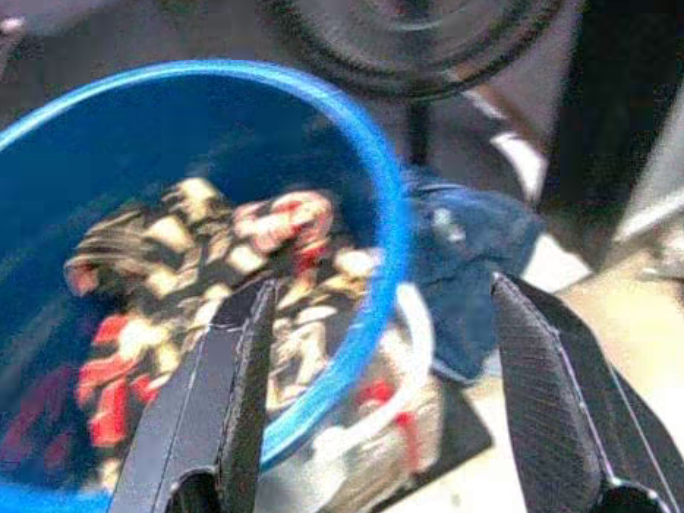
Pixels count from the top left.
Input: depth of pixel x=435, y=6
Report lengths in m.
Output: 0.631 meters
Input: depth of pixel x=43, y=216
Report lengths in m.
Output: 0.435 meters
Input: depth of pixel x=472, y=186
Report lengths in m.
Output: 0.975 meters
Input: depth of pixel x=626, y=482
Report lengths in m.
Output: 0.069 meters
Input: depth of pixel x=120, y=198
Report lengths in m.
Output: 0.484 meters
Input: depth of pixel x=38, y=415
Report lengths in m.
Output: 0.422 meters
